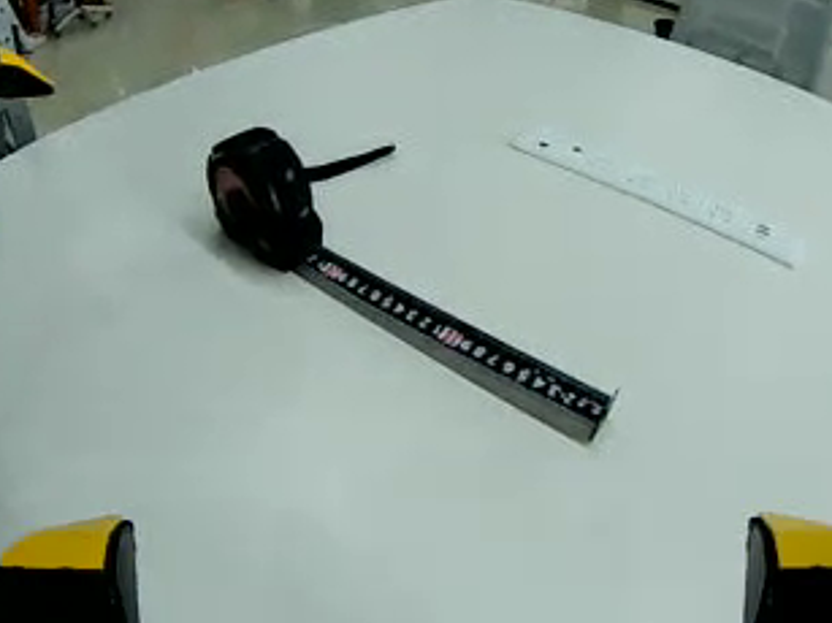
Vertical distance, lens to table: 256 mm.
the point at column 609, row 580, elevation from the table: 0 mm.
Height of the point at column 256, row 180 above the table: 66 mm.
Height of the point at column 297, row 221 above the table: 36 mm.
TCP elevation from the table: 131 mm.
